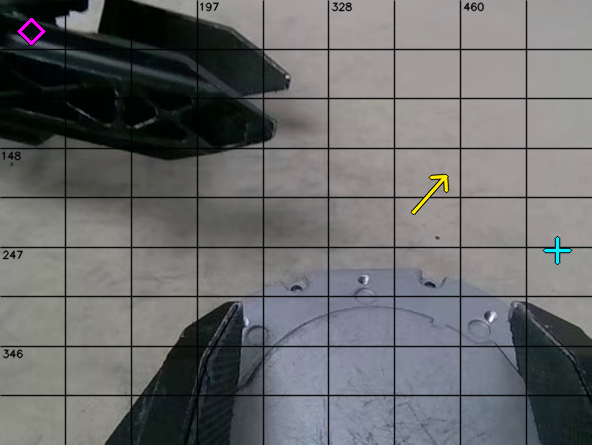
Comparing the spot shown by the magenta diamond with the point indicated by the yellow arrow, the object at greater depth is the point indicated by the yellow arrow.
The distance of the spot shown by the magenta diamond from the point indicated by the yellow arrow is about 14.2cm.
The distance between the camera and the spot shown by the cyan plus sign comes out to 16.6cm.
